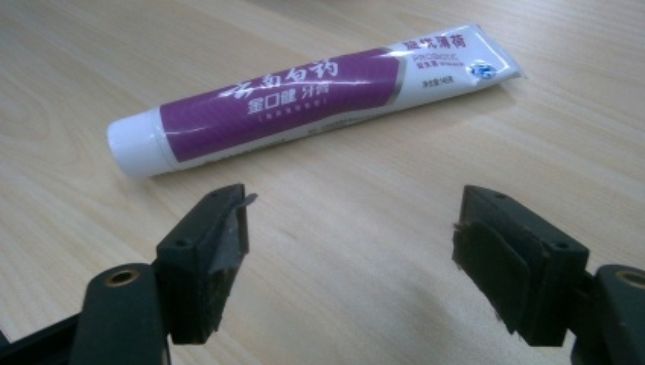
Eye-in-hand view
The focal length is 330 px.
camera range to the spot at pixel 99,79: 20.4 centimetres
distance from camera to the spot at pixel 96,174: 16.6 centimetres
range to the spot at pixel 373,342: 11.8 centimetres
